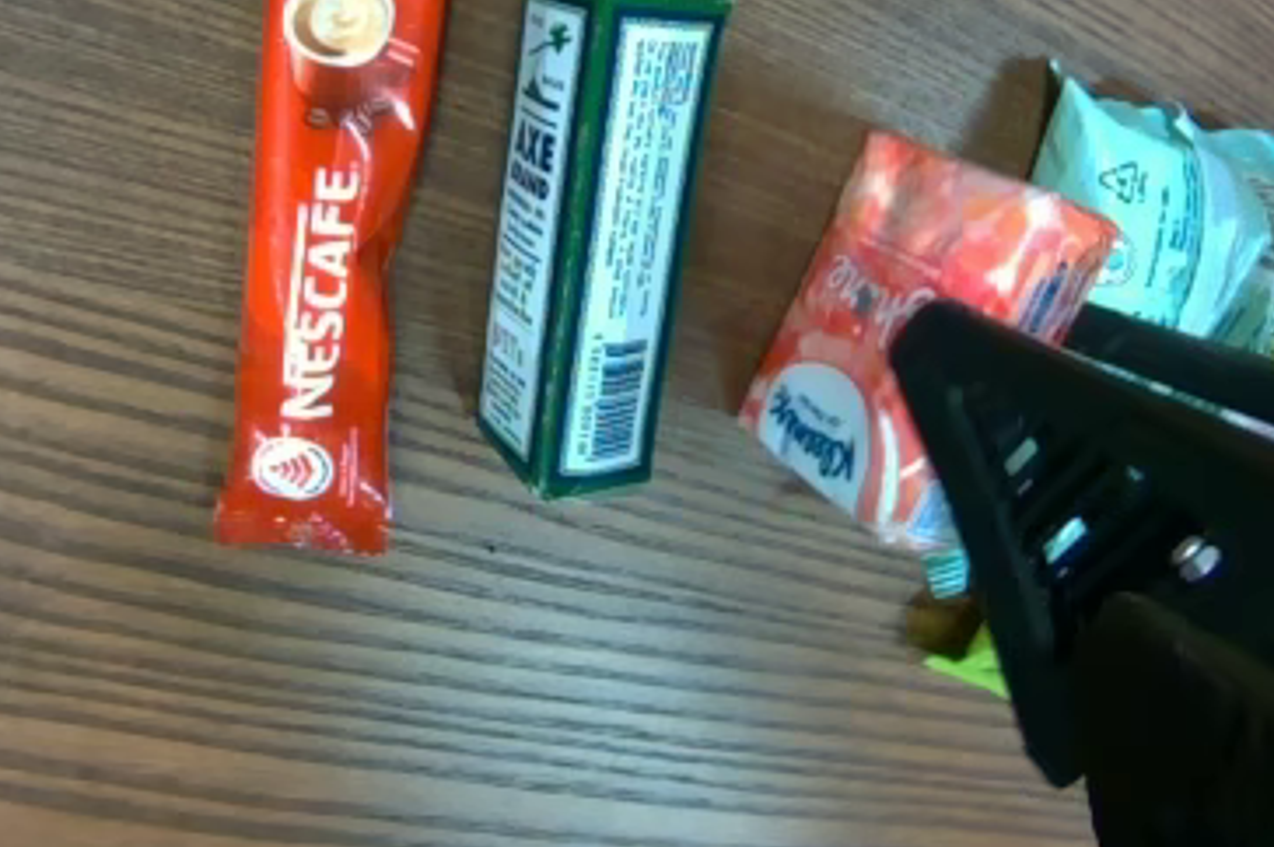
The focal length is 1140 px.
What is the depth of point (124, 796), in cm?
23.8
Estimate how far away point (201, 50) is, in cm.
19.3
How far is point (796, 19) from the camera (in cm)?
23.3
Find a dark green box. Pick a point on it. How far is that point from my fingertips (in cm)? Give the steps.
Where the fingertips would meet: at (505, 660), depth ≈ 9.5 cm
Dark green box: at (621, 12), depth ≈ 18.1 cm
Ahead = object depth - fingertip depth = 18.1 - 9.5 = 8.6 cm
Right of the fingertips ≈ 1.7 cm
Down from the fingertips ≈ -7.3 cm
Total distance = √(ahead² + right² + down²) = √(8.6² + 1.7² + (-7.3)²) = 11.4 cm
